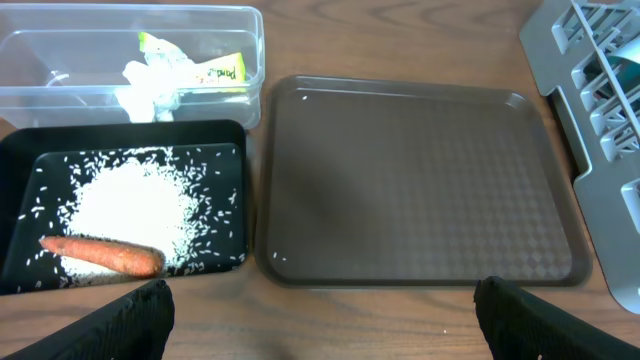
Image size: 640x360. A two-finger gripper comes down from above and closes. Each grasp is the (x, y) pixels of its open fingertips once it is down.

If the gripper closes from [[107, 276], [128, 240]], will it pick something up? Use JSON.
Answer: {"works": true}

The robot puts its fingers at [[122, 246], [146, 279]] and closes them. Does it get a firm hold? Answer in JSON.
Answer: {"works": false, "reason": "finger_hits_object"}

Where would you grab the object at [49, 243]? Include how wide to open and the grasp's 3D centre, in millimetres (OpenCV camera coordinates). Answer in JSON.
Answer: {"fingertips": [[92, 275], [112, 233]], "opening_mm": 46, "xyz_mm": [-238, 80, 349]}

